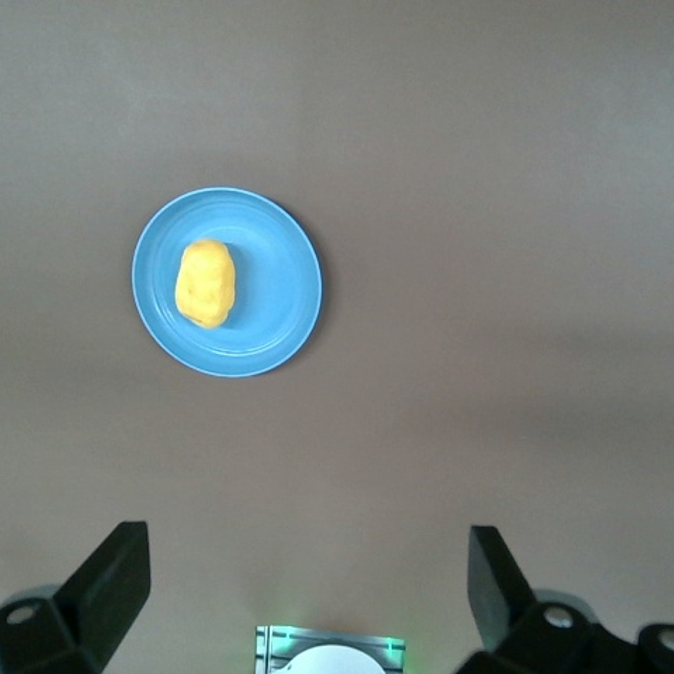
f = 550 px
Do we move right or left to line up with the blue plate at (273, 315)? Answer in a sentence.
That's left.
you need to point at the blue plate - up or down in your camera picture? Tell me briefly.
Looks like up.
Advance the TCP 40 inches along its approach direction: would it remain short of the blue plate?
no
